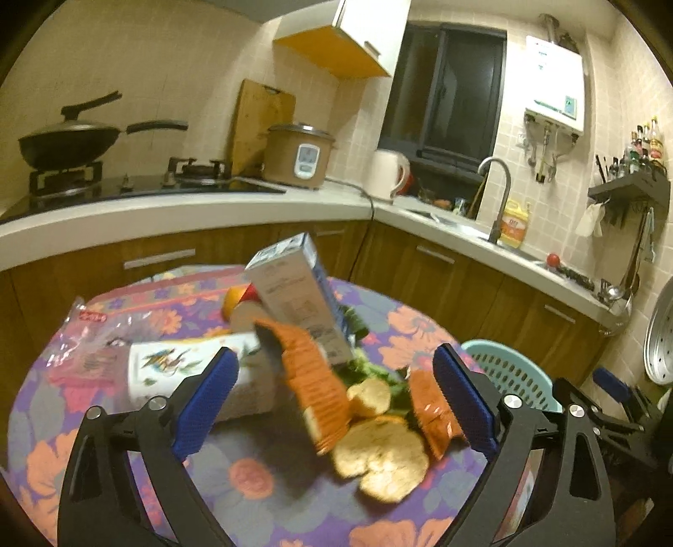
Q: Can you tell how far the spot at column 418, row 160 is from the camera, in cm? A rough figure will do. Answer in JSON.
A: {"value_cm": 136}
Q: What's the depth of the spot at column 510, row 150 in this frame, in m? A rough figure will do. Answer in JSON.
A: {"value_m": 1.01}
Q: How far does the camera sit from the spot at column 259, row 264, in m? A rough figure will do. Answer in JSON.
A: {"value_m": 0.21}
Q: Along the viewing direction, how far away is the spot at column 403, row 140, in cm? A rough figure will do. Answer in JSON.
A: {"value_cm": 142}
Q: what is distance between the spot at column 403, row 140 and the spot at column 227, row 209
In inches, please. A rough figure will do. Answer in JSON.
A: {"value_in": 54}
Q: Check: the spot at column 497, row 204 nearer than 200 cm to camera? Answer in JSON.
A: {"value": true}
